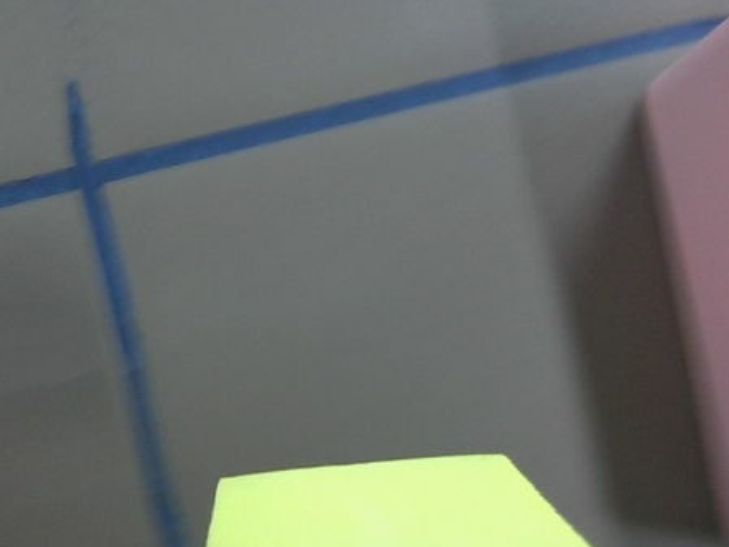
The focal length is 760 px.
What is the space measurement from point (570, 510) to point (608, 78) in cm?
21.8

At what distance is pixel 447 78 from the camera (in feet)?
1.24

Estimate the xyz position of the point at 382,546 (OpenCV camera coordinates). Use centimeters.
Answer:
(0.3, 4.4, 12.1)

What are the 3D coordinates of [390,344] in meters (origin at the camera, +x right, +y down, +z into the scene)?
(0.013, 0.035, 0.365)

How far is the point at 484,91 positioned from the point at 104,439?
0.808ft

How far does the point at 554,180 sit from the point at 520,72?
57 millimetres

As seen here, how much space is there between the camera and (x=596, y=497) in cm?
37.7

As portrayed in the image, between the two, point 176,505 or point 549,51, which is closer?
point 176,505

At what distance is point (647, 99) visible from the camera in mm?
389

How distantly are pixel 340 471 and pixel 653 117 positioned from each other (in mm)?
299

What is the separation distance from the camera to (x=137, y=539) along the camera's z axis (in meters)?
0.34

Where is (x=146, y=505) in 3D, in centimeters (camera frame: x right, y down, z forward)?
(-10.0, 10.7, 34.1)

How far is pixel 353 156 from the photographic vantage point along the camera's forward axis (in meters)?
0.37

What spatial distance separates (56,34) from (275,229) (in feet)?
0.44

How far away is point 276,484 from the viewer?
14.7 centimetres

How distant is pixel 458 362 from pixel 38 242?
20.5 cm

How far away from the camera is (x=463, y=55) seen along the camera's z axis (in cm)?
37.9

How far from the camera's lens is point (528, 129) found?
1.251 ft

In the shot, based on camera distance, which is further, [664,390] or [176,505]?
[664,390]

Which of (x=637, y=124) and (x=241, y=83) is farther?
(x=637, y=124)

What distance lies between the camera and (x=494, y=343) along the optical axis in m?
0.37
